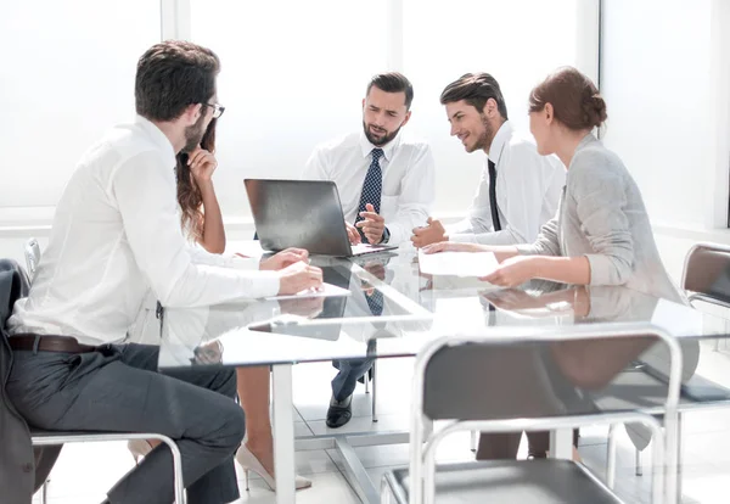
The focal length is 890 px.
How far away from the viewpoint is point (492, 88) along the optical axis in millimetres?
3631

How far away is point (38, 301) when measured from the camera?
2.16 metres

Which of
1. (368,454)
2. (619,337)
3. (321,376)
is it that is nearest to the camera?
(619,337)

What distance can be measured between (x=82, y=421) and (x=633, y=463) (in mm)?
2073

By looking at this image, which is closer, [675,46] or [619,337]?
[619,337]

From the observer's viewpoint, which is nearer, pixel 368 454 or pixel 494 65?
pixel 368 454

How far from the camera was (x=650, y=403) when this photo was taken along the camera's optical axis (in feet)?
5.57

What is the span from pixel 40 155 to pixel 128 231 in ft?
10.5

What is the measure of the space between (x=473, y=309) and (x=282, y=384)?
20.4 inches

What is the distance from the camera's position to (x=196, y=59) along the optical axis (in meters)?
2.33

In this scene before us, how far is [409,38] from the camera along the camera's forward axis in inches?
216

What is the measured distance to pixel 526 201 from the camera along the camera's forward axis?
11.1ft

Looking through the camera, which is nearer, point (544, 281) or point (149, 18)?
point (544, 281)

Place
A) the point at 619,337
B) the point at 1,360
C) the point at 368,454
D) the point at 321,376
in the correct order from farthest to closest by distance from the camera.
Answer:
the point at 321,376 > the point at 368,454 > the point at 1,360 > the point at 619,337

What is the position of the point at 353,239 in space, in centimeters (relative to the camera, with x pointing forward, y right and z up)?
(335, -4, 5)

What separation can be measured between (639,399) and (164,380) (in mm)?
1103

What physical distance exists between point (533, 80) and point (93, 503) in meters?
3.93

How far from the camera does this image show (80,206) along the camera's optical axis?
84.7 inches

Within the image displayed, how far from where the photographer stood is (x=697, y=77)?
16.4 ft

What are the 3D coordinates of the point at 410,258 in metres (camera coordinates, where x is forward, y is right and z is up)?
(3.14, 0.16, -0.02)

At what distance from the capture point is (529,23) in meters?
5.71

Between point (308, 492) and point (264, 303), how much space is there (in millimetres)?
1011

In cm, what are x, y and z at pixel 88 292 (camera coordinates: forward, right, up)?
(215, -67, -10)
